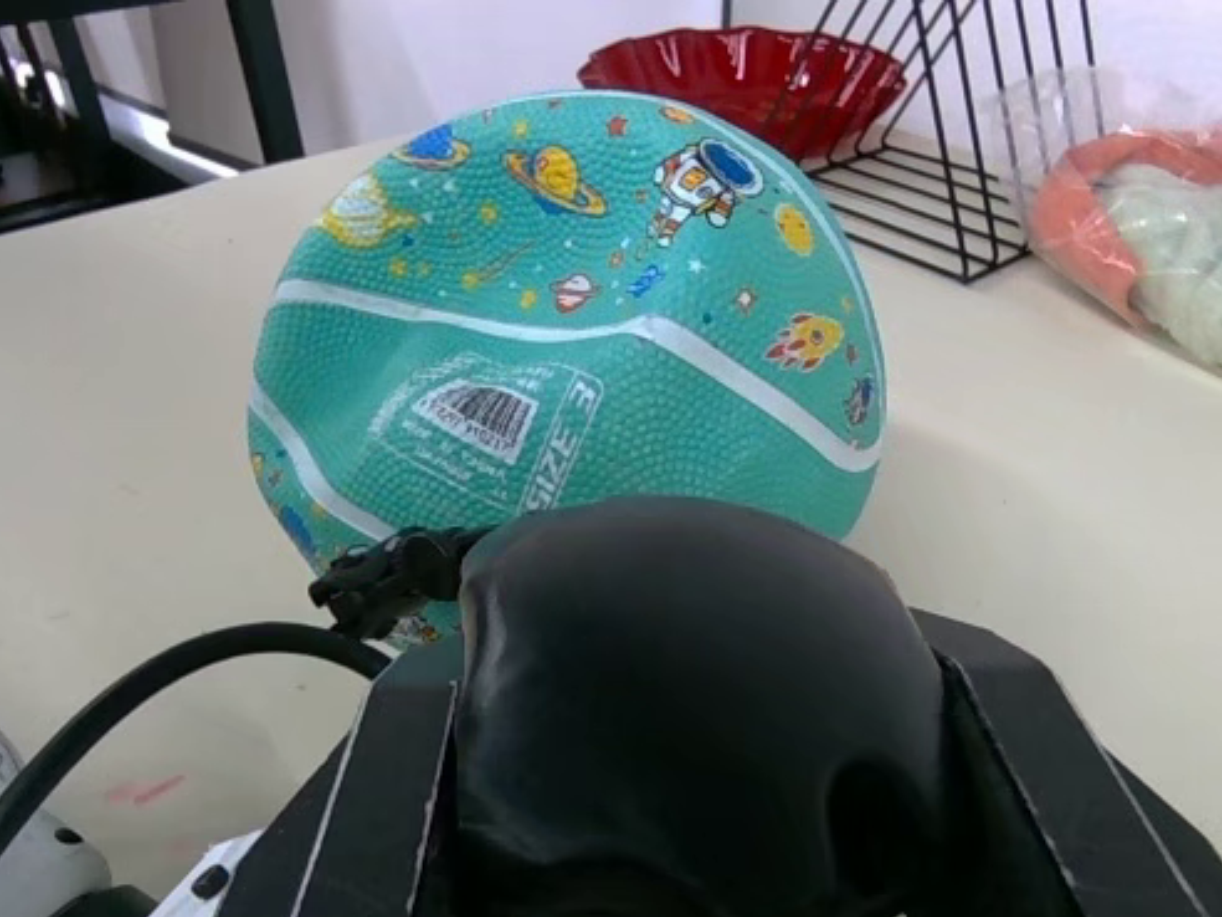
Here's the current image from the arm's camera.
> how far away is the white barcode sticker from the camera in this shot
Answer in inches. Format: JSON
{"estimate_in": 8.6}
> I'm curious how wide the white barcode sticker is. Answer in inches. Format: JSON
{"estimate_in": 0.6}
